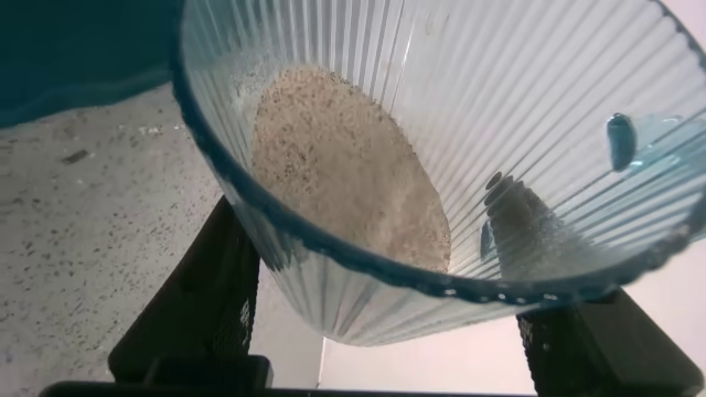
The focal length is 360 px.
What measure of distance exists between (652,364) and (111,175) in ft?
0.726

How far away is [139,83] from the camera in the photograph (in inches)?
6.86

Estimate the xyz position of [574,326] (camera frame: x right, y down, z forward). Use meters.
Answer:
(0.048, 0.026, 0.075)

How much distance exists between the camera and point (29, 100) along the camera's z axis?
139 mm

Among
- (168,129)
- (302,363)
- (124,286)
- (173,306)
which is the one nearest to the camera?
(173,306)

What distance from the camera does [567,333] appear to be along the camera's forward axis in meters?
0.077

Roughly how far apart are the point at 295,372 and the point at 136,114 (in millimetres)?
725

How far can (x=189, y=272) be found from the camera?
0.079 meters

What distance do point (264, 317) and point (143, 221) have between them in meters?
0.286

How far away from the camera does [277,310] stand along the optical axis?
1.634 ft

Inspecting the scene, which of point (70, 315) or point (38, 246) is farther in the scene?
point (70, 315)

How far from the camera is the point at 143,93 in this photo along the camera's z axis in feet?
0.587

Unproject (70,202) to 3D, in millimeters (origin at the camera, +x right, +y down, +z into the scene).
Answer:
(-137, 0, 173)

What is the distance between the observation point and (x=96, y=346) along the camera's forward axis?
0.770 feet

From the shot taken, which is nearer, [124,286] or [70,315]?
[70,315]

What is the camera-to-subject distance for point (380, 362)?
765 mm

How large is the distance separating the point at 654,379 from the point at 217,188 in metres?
0.256

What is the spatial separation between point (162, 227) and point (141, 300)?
2.38 inches

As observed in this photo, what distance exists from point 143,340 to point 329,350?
89.1 centimetres

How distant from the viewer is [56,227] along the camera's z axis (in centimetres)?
17.3

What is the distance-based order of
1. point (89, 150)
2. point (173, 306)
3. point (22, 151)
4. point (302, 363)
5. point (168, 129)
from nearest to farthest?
point (173, 306) < point (22, 151) < point (89, 150) < point (168, 129) < point (302, 363)

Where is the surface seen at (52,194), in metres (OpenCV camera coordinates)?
(-0.138, -0.004, 0.164)
